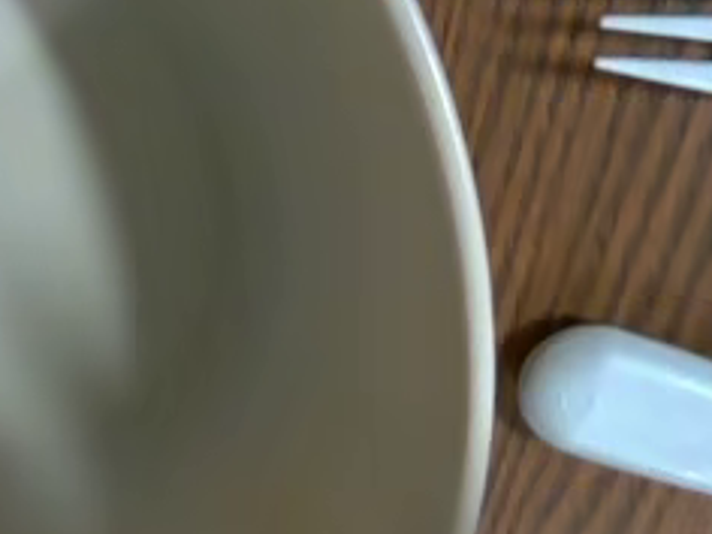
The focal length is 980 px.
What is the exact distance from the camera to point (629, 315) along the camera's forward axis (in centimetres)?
15.2

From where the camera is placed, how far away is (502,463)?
163 mm

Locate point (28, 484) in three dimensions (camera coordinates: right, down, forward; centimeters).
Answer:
(-5.6, 3.7, 16.6)

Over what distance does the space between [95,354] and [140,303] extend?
0.042ft

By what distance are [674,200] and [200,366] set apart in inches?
3.01

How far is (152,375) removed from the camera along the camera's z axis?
0.524 feet

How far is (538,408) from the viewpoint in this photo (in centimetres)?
15.2

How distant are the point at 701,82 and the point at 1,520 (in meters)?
0.13

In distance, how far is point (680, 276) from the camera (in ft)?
0.49

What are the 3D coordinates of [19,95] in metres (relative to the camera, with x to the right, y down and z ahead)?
(-0.052, -0.026, 0.148)

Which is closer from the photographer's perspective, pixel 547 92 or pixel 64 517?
pixel 547 92

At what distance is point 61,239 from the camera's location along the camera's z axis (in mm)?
155

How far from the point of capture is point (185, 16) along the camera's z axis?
0.14 metres

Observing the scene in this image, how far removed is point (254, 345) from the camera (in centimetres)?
14.8

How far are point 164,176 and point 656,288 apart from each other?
0.252ft

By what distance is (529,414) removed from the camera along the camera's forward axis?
154 millimetres

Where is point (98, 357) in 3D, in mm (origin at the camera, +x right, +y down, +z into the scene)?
(-43, 15, 161)
